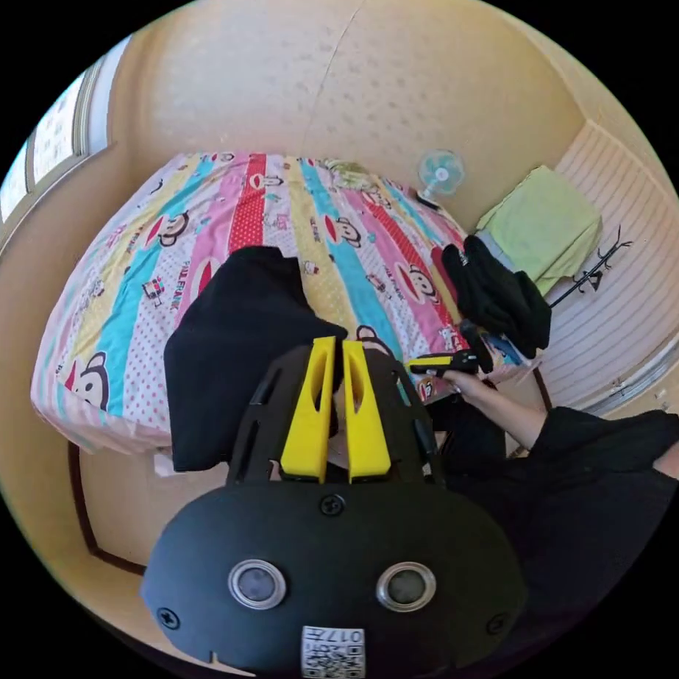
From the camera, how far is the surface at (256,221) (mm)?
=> 598 mm
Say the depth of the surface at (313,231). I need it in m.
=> 0.661 m
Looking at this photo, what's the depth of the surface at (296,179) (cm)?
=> 86.2 cm
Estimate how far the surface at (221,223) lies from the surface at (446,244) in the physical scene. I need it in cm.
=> 106.9 cm
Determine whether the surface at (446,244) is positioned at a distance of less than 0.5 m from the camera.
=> no
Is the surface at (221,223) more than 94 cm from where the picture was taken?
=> no
